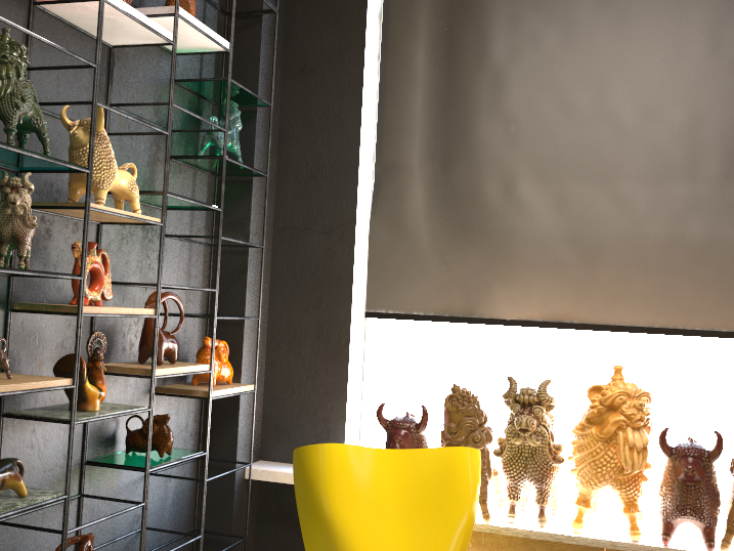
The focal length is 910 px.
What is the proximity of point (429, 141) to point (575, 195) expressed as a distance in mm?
738

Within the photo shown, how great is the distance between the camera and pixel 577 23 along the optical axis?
4.23 metres

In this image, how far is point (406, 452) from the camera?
3.10 metres

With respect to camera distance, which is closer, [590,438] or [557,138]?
[590,438]

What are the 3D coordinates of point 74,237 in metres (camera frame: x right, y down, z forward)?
(-1.05, -0.14, 3.19)

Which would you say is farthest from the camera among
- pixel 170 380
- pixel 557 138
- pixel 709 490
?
pixel 557 138

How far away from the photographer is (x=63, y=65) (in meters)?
3.08

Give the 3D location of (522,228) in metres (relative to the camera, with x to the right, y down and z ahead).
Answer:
(0.71, -0.22, 4.22)

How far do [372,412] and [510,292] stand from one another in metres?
1.00

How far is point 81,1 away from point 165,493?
2.14m

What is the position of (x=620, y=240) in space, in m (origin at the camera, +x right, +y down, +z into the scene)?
(1.13, -0.16, 4.12)

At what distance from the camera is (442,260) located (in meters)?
4.34

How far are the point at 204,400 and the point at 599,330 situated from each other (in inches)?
72.8

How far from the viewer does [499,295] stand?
4.25m

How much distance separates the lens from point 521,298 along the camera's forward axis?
13.8 ft

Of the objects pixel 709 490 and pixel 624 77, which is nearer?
pixel 709 490

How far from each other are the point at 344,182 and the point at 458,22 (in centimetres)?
94

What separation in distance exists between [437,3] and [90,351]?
8.08ft

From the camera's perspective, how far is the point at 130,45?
11.0 ft

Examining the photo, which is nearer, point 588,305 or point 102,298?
point 102,298

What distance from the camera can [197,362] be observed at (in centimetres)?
393

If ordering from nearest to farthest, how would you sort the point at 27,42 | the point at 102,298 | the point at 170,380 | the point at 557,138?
the point at 27,42
the point at 102,298
the point at 170,380
the point at 557,138

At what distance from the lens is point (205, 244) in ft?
13.8
